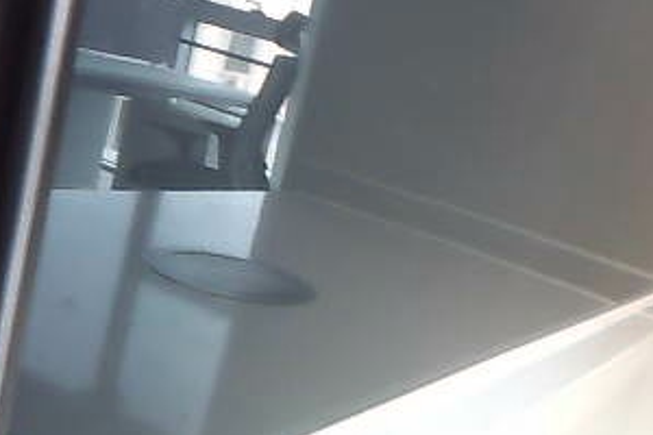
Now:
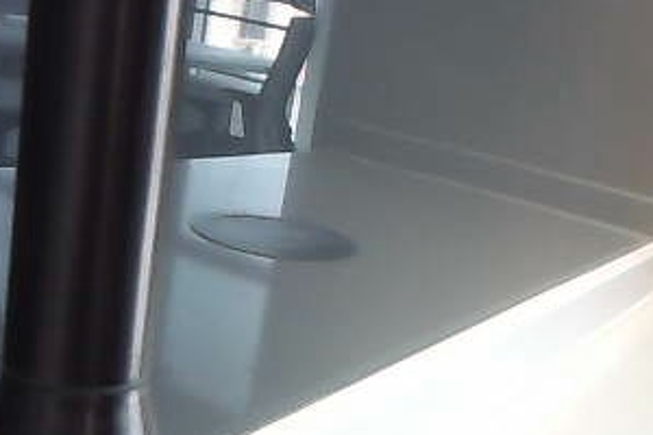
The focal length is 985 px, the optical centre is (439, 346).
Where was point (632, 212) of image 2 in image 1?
[598, 275]
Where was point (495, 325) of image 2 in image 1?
[446, 385]
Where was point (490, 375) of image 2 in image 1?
out of view
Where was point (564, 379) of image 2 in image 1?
out of view
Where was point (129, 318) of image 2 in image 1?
out of view
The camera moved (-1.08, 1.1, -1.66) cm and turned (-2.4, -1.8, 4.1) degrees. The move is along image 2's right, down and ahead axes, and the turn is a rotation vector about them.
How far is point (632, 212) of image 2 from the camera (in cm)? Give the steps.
Same point in image 1: (598, 275)
Lens distortion: small
With the camera's turn undone = (598, 275) rotated by (2.4, 1.8, -4.1) degrees = (624, 220)
Parallax in x = 624 - 632 = -8 px, too small to triangulate
Depth ≈ 90.5 cm
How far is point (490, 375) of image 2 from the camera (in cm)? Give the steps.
Same point in image 1: out of view, so can't triangulate
Depth ≈ 61.1 cm
